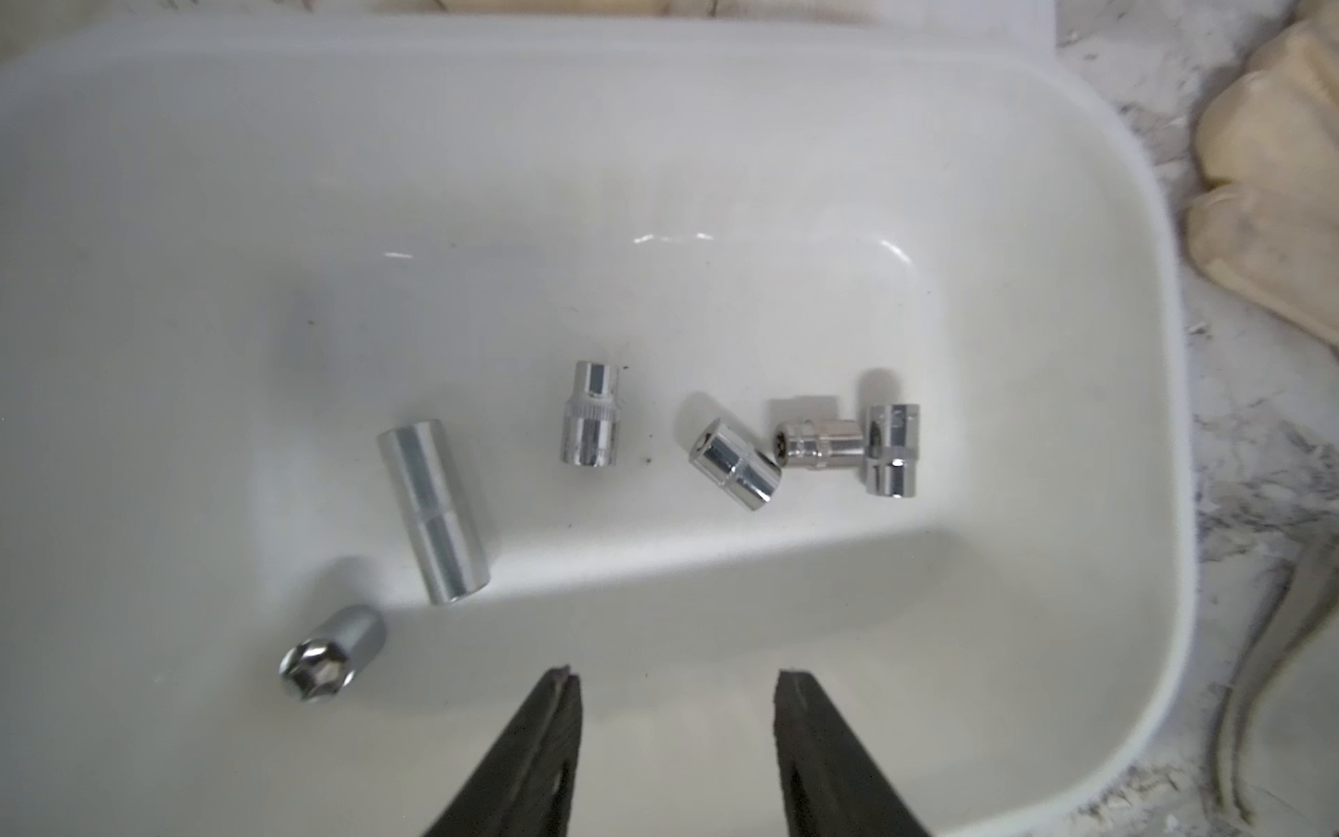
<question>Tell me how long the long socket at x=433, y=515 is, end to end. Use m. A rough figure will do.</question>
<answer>0.05 m</answer>
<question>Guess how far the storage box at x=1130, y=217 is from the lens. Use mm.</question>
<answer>108 mm</answer>
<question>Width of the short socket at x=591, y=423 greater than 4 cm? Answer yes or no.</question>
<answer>no</answer>
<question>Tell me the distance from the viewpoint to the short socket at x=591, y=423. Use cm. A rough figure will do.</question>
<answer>15 cm</answer>
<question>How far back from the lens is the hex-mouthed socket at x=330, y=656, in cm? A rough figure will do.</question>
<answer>13 cm</answer>
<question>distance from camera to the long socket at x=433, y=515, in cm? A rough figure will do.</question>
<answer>13 cm</answer>
